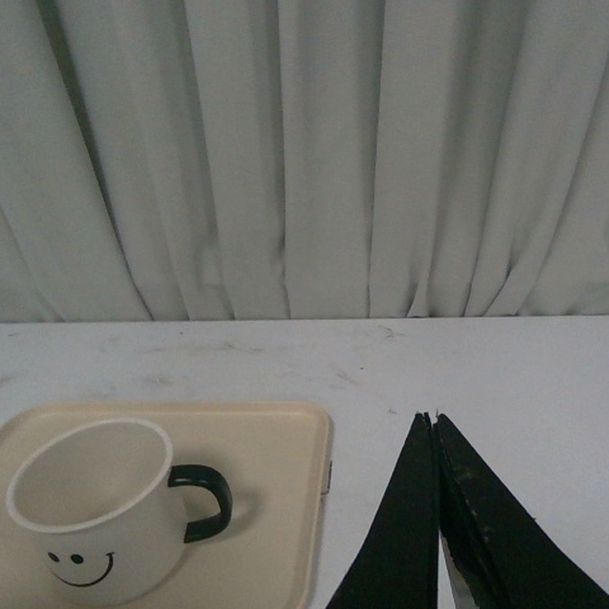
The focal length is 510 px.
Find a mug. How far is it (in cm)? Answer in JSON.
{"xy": [94, 495], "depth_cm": 34.9}
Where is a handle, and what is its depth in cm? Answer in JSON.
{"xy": [204, 476], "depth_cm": 31.4}
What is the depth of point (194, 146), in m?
0.49
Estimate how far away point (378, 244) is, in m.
0.55
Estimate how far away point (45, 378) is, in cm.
53.9
